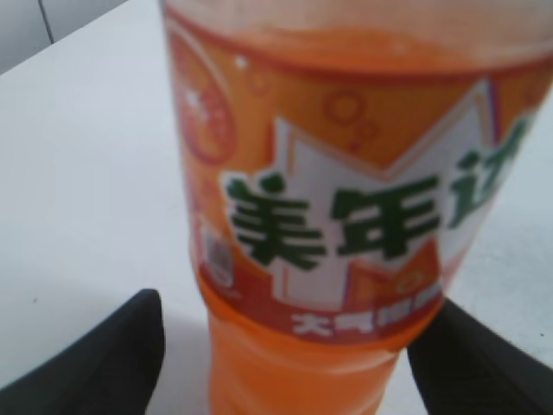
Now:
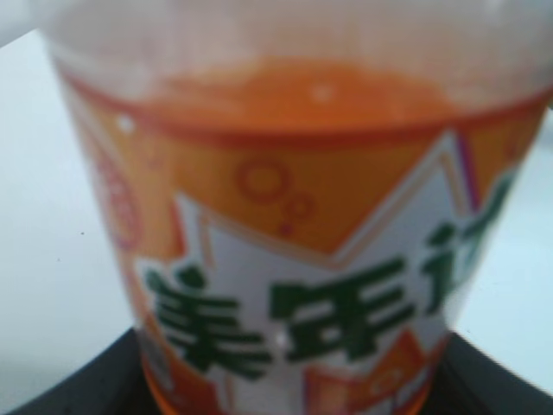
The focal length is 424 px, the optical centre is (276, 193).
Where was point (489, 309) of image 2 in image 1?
out of view
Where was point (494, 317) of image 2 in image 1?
out of view
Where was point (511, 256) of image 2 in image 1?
out of view
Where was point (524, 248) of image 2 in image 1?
out of view
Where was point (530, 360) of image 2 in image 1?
out of view
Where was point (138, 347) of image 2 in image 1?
on the gripper
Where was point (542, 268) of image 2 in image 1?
out of view
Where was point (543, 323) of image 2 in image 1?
out of view
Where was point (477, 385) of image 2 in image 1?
on the gripper
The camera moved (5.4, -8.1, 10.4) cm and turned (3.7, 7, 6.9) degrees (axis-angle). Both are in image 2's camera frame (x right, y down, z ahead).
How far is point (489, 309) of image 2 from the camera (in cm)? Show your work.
Same point in image 1: out of view, so can't triangulate
Depth by eye ≈ 20.4 cm
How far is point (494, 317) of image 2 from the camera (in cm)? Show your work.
Same point in image 1: out of view, so can't triangulate
Depth by eye ≈ 20.1 cm
